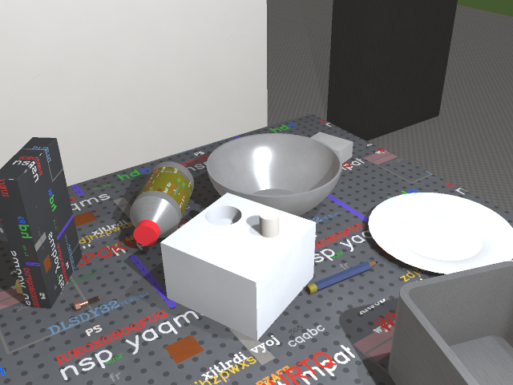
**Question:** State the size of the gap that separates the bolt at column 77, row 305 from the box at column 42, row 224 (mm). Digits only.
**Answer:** 24

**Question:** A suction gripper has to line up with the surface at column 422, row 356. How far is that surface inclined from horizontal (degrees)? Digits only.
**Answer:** 90

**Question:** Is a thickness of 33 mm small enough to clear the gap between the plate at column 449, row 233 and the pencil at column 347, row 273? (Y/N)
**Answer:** N

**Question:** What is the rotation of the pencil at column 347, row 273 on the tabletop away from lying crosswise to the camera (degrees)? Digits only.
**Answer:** 30

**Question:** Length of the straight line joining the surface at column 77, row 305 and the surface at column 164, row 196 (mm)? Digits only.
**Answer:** 171

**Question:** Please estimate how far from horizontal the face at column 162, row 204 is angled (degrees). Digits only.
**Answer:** 46

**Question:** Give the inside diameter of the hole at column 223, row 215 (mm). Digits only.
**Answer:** 41

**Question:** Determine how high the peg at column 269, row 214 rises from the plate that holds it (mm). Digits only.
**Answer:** 23

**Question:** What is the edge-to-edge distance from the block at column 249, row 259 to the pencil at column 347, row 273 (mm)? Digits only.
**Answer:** 5

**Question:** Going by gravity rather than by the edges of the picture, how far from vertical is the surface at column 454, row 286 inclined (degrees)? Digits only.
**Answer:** 0

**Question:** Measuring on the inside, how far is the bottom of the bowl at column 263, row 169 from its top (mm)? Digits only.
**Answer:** 67

